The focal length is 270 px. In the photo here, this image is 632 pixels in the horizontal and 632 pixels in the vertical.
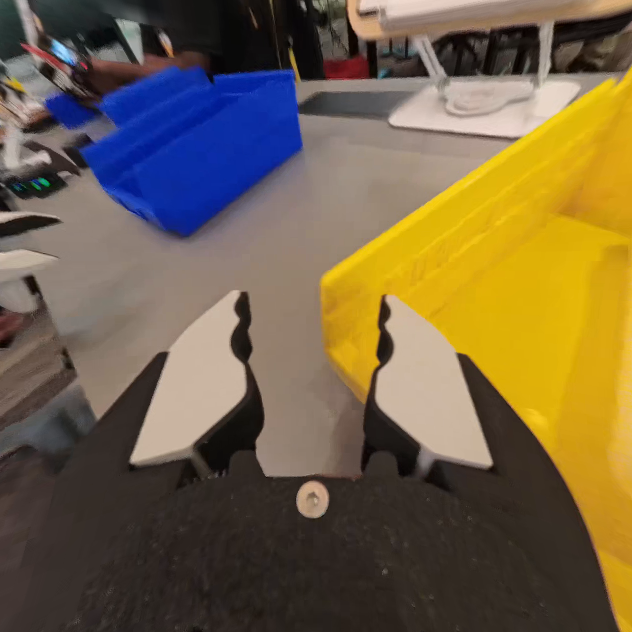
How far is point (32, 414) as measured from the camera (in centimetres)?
35.3

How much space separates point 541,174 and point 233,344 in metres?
0.236

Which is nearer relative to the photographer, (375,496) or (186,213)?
(375,496)

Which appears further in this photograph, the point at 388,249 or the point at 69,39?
the point at 69,39

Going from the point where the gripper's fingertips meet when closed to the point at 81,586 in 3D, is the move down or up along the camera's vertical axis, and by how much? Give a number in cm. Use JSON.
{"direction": "down", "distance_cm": 5.2}

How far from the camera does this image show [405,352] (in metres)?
0.090

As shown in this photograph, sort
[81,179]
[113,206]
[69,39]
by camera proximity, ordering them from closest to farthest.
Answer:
[113,206] < [81,179] < [69,39]

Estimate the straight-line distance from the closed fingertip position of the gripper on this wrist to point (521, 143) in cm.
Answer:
15.7

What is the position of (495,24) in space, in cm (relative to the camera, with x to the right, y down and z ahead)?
(18.9, -30.6, 27.8)

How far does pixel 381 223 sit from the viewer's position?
12.08 inches

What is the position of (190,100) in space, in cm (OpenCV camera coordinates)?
(-22.6, -38.9, 47.9)

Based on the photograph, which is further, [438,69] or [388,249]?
[438,69]

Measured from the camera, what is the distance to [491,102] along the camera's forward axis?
1.285 feet

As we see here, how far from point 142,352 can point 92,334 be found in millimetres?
89

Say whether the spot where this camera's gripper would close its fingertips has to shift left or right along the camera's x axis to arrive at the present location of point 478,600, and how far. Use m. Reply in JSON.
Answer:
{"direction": "right", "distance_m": 0.024}

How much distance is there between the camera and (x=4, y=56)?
233.2cm

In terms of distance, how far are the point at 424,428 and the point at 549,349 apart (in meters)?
0.181

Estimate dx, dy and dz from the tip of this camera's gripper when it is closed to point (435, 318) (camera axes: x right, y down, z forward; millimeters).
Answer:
(99, 12, 76)

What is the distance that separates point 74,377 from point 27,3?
1.971 metres

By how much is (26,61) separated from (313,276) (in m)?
4.202

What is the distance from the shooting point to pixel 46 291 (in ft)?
1.281

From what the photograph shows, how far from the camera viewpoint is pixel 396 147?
15.72 inches

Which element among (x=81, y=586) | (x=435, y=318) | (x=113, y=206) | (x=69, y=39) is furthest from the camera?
(x=69, y=39)

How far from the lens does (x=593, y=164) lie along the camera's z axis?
0.218 meters

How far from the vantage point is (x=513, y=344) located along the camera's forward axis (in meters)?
0.192

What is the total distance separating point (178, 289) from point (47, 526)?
1.001 ft

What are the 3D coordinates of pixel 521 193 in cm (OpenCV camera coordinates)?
(14.5, -8.6, 18.6)
